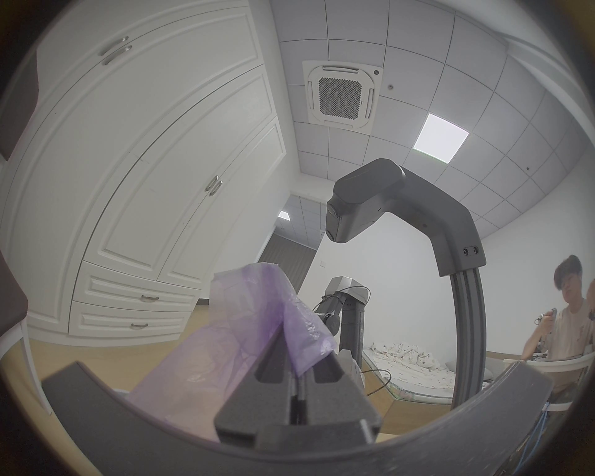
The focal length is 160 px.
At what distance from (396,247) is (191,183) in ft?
9.354

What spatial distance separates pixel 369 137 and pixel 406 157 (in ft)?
2.007

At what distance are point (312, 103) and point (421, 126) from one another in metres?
1.423

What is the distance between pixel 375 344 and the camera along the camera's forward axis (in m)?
1.865

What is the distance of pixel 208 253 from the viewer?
978mm

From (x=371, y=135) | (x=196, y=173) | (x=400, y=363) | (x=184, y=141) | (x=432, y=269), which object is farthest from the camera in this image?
(x=432, y=269)

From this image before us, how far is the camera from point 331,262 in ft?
8.352

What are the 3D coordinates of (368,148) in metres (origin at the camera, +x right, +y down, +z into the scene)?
(1.051, -1.341, 2.077)

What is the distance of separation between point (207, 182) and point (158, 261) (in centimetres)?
48.6

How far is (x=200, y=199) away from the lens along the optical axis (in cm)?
77.2

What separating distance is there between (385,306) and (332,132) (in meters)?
2.752

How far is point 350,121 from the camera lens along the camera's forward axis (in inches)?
69.81

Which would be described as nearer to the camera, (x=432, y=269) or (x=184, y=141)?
(x=184, y=141)

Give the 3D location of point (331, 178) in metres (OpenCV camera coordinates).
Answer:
(0.685, -1.212, 3.105)

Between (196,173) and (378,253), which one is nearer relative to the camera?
(196,173)

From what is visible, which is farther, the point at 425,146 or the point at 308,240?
the point at 308,240

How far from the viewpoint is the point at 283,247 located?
20.545ft

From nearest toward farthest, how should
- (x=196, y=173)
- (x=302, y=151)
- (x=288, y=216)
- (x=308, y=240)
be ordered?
(x=196, y=173), (x=302, y=151), (x=288, y=216), (x=308, y=240)

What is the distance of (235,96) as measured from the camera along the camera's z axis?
656mm

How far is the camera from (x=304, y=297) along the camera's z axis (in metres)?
2.387

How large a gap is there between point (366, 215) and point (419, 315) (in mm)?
2795

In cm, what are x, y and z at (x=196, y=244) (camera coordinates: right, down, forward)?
(-60.0, 3.8, 86.0)

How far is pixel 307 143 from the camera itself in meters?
2.522
